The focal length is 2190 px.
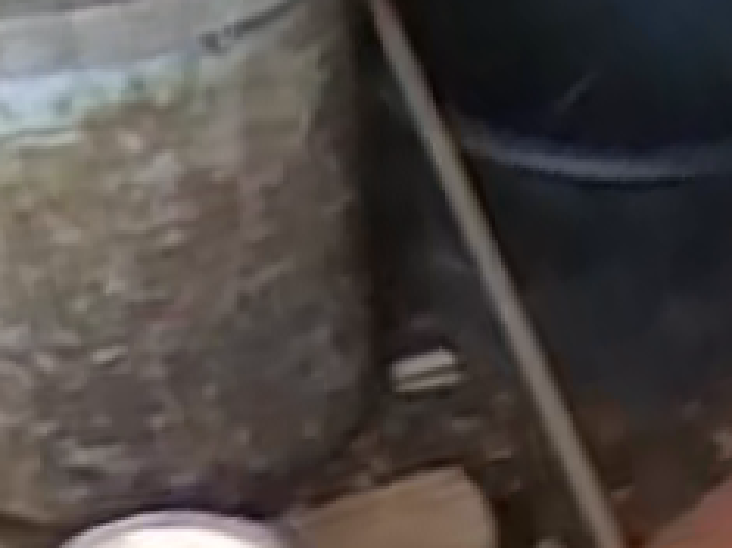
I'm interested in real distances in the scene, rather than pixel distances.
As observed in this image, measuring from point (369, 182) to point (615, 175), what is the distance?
136 millimetres

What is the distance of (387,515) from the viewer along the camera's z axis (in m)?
1.02

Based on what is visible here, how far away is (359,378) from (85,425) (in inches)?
6.70

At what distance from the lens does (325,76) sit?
42.59 inches

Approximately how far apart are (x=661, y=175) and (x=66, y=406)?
31.9 centimetres

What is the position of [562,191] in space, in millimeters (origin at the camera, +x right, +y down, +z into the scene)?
(96, -40, 1075)

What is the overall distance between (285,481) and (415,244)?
0.15m

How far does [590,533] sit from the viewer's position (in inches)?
45.21

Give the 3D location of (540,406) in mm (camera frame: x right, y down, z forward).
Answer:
(90, 68, 1140)

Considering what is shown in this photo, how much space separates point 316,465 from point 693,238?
235 mm

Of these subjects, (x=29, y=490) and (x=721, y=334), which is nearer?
(x=29, y=490)

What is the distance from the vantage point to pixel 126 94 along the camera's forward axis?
99.8 centimetres

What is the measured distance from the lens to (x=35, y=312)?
3.445 feet

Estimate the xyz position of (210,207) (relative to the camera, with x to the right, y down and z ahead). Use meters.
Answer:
(-0.075, -0.032, 1.049)

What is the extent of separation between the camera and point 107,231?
1.02 m

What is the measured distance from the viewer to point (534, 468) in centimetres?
115.5

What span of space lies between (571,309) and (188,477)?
0.21 m

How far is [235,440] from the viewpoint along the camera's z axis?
113.4 cm

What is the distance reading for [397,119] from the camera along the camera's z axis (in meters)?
1.17
